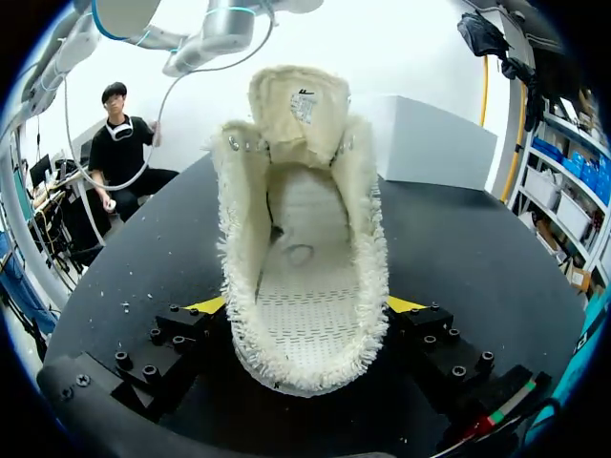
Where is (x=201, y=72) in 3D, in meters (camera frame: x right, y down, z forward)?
(-0.776, -1.157, 1.033)

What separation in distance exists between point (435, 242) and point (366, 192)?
5.31 inches

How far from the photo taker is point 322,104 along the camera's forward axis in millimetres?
132

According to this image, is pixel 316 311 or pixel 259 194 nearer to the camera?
pixel 316 311

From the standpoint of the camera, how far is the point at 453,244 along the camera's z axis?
0.171 metres

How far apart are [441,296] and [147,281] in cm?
23.0

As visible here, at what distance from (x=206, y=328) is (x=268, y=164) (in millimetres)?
135

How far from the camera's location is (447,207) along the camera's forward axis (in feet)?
0.793

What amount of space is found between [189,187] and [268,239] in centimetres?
20.5

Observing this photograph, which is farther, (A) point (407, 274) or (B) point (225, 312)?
(A) point (407, 274)

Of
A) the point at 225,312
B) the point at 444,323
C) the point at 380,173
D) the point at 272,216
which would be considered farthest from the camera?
the point at 380,173

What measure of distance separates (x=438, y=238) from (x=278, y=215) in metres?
0.166

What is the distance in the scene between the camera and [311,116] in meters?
0.141

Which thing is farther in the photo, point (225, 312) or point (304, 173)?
point (304, 173)

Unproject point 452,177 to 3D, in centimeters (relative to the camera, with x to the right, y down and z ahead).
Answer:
(28.4, -9.3, 30.6)

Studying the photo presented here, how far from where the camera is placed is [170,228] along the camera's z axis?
0.593 ft

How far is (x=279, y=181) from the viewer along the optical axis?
16.6 centimetres

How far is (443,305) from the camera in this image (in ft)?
0.370

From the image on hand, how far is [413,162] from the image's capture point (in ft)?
0.946

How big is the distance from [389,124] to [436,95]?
1576 millimetres

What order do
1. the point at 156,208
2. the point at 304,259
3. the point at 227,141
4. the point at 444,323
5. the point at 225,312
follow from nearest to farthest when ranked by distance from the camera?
the point at 444,323
the point at 225,312
the point at 227,141
the point at 304,259
the point at 156,208

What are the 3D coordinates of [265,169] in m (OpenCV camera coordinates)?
(-0.032, -0.046, 0.159)

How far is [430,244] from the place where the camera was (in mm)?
171
